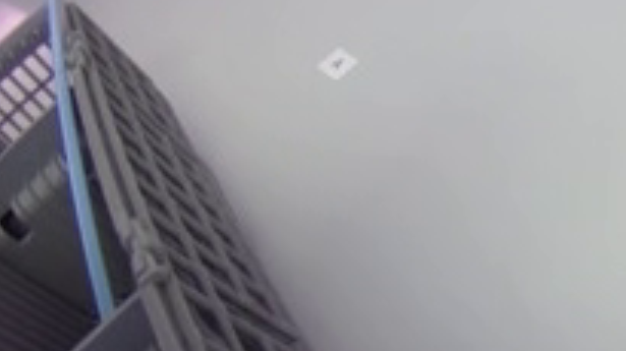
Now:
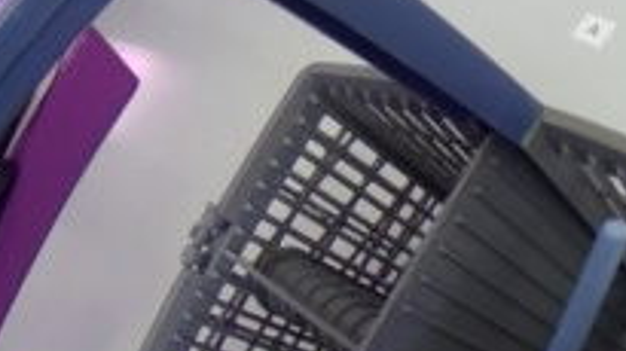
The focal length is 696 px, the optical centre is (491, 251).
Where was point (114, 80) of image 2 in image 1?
out of view
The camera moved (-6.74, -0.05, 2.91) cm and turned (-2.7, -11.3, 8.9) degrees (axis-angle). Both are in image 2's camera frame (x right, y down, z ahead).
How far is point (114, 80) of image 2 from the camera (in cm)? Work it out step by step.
In image 1: out of view, so can't triangulate
Estimated depth: about 55.4 cm
